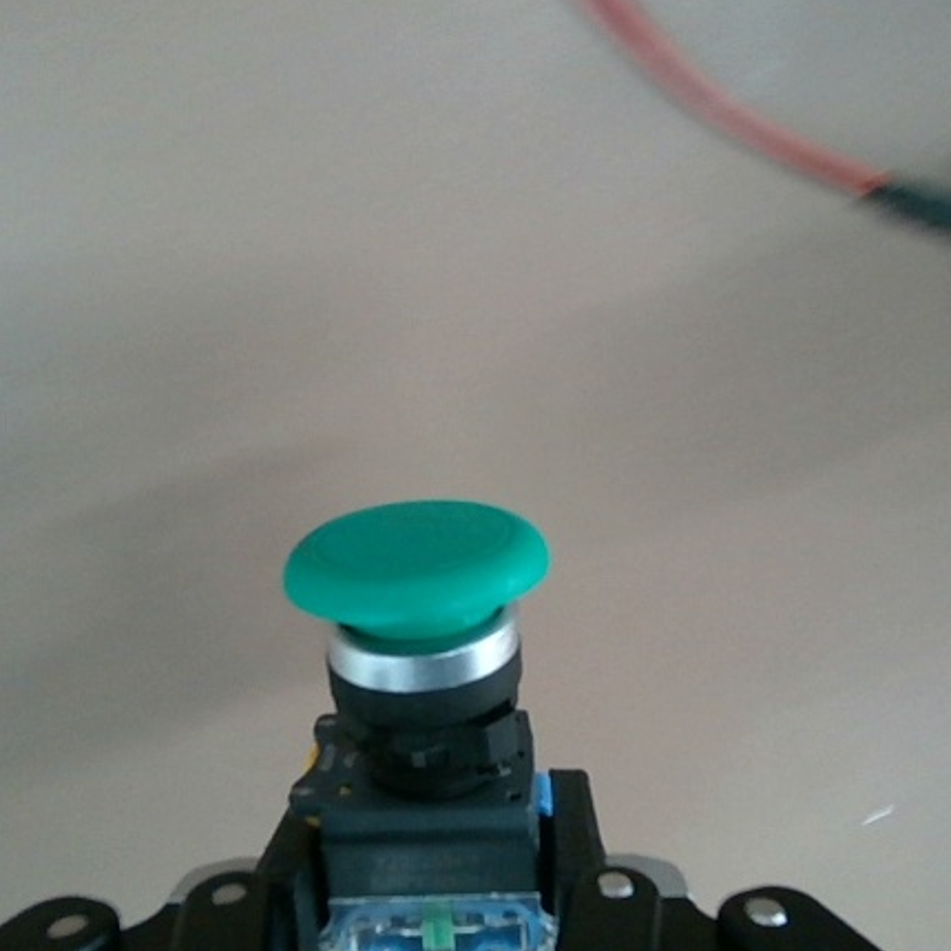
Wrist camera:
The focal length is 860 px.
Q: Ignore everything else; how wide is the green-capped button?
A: 0.040 m
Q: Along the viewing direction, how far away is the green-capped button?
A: 0.127 m
